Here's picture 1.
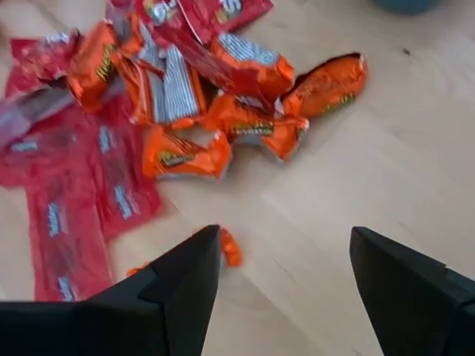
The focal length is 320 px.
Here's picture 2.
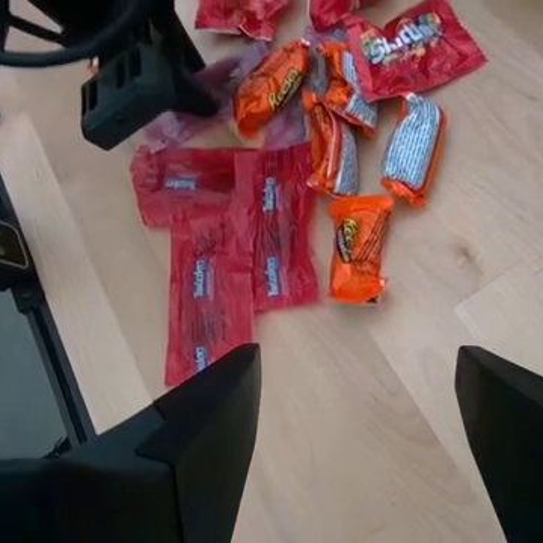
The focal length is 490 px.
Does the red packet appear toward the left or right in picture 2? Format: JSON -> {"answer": "right"}
